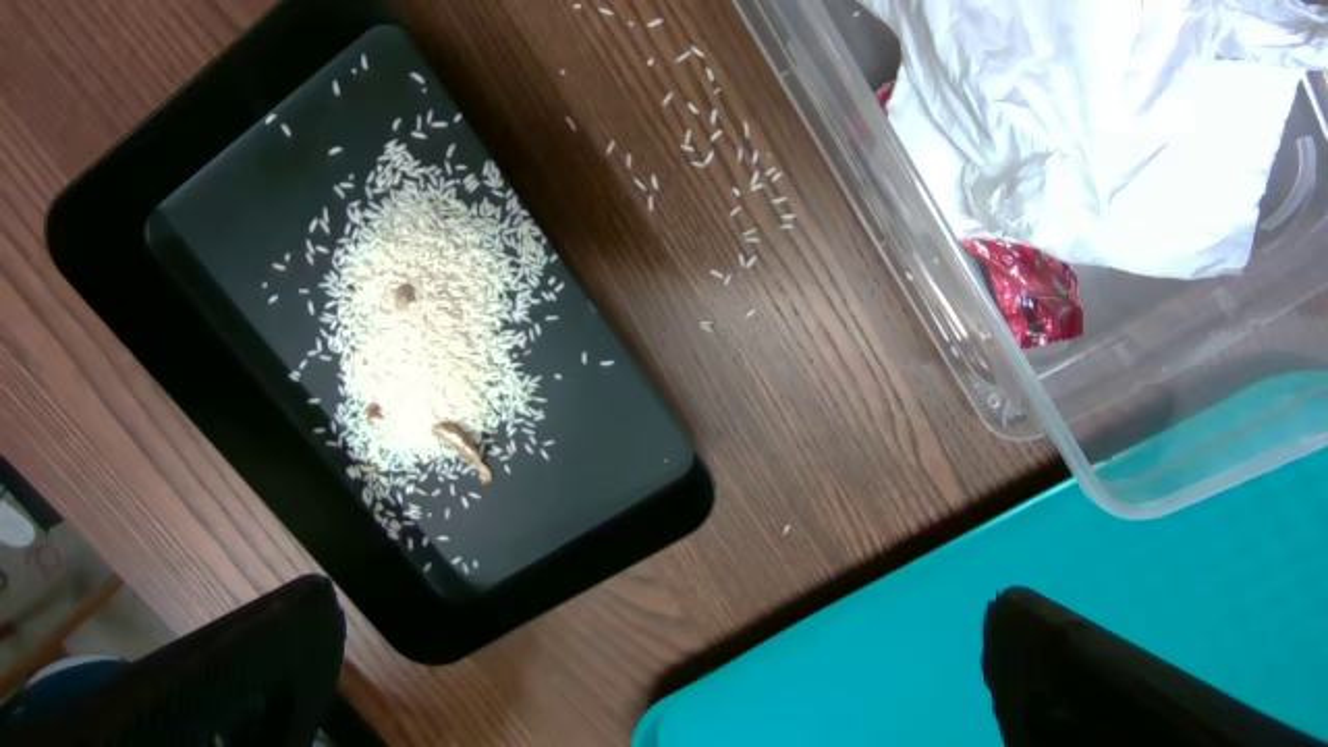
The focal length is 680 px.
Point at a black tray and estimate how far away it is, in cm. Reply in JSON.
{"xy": [621, 447], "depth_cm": 33.8}
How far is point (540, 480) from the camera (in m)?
0.345
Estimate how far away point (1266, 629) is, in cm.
35.0
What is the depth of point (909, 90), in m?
0.256
